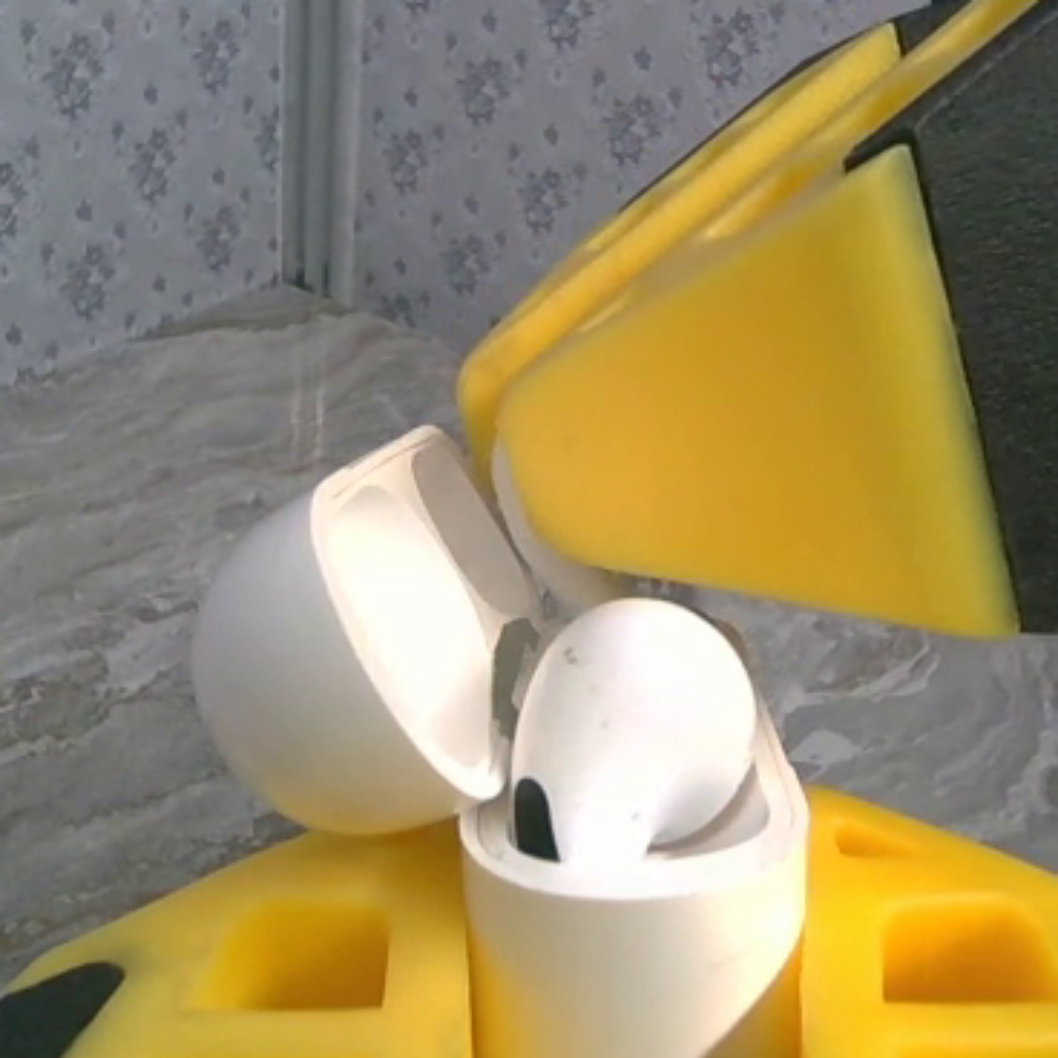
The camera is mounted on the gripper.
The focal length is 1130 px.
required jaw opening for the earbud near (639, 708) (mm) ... 14
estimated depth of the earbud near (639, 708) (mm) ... 66
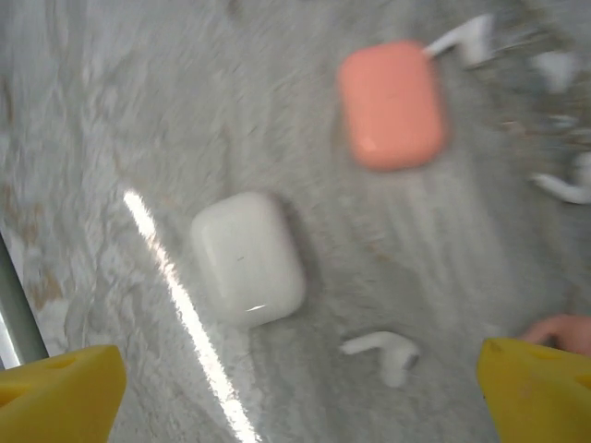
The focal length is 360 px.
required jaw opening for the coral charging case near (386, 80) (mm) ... 43
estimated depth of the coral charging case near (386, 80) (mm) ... 162
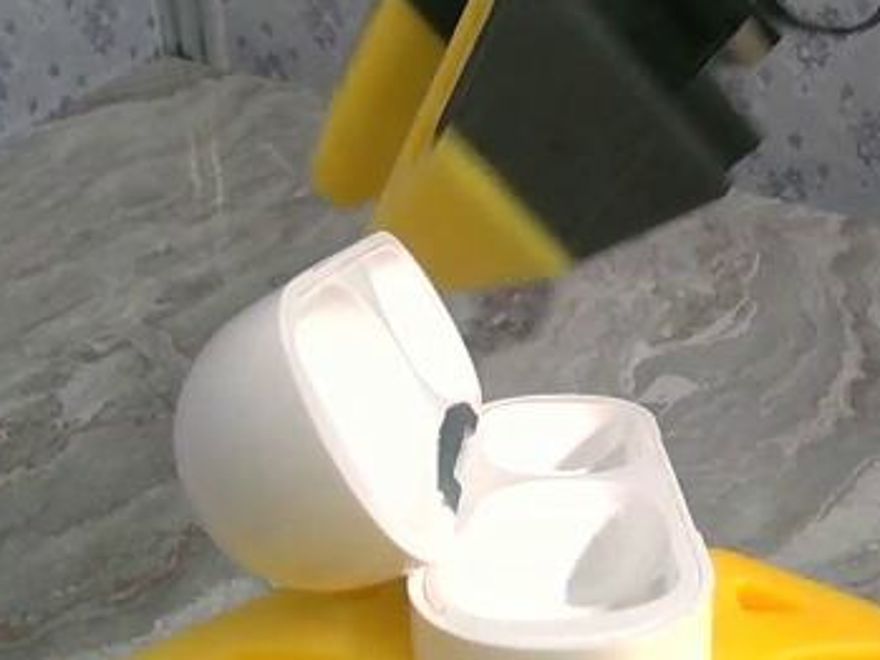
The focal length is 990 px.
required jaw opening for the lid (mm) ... 24
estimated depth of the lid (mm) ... 64
